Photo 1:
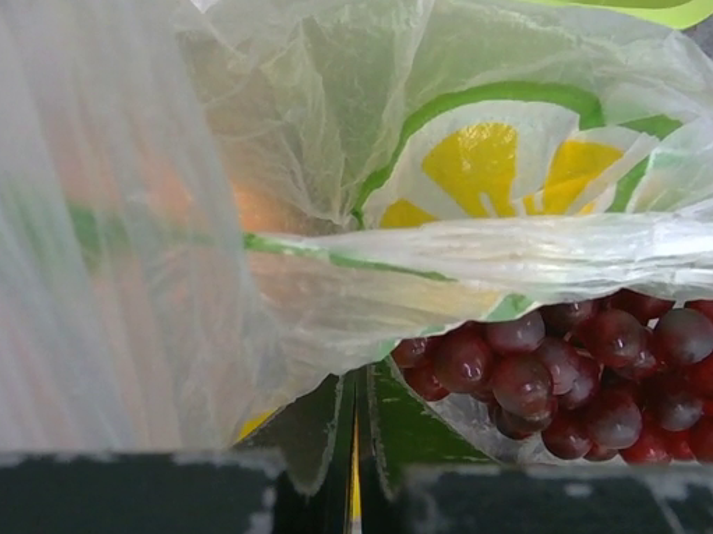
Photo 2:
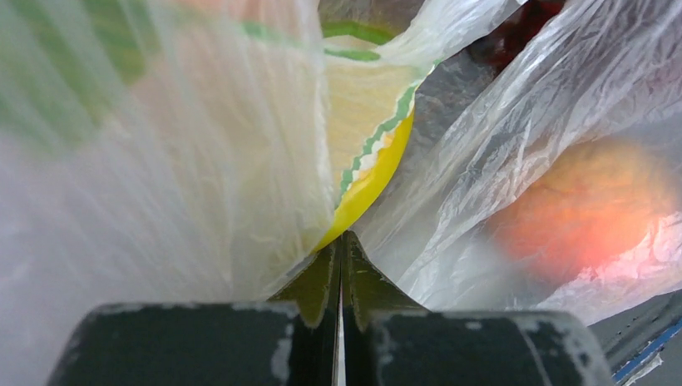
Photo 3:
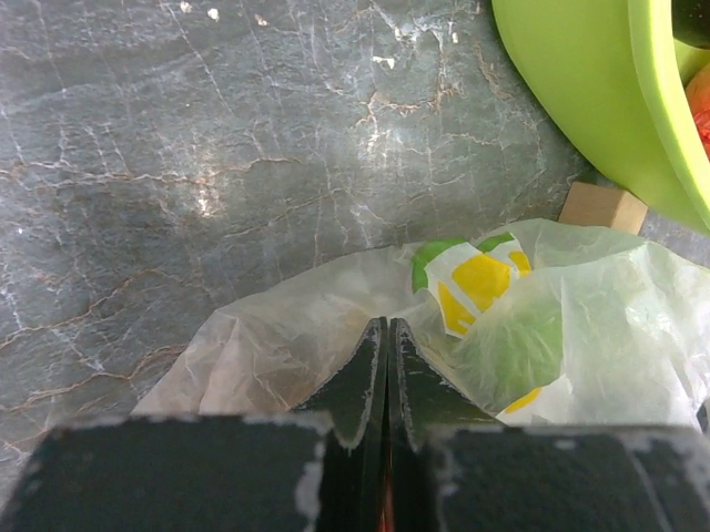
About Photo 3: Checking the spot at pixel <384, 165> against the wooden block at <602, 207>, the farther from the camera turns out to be the wooden block at <602, 207>.
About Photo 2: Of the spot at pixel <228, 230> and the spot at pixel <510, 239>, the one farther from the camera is the spot at pixel <510, 239>.
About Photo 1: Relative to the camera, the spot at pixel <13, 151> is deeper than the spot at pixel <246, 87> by 7.0 centimetres.
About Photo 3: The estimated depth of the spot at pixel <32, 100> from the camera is 11.9 centimetres.
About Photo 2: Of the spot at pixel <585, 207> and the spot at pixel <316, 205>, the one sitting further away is the spot at pixel <585, 207>.
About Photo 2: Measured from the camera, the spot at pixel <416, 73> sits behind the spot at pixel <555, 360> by 11.5 centimetres.
